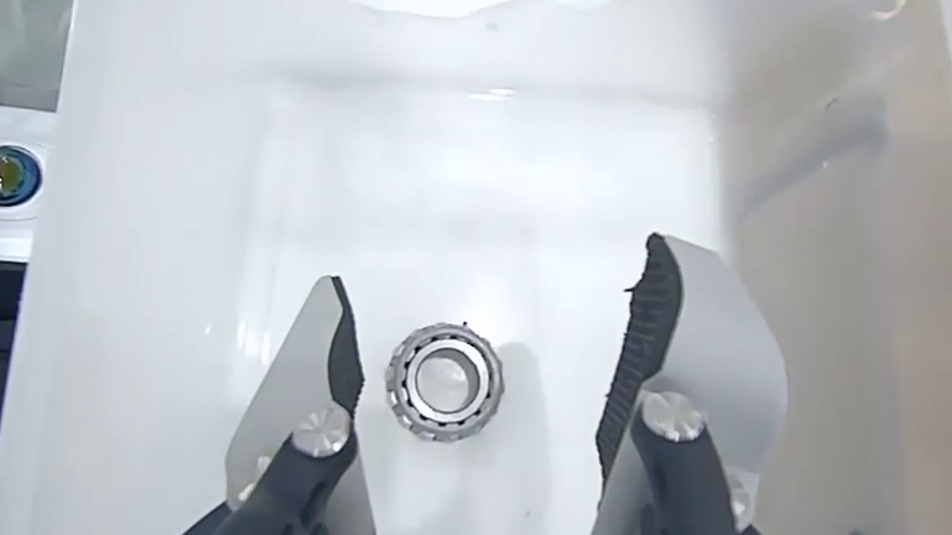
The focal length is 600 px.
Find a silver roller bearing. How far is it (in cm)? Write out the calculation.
Pixel: (446, 377)
Opposite edges: (445, 323), (445, 441)
Span in pixels = 441 − 323 = 118 px
True span ≈ 3.7 cm
Depth = focal length × true span / span in pixels = 600 × 3.7 / 118 = 18.8 cm
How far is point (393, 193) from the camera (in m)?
0.21
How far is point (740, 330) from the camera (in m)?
0.09
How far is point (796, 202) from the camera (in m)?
0.18
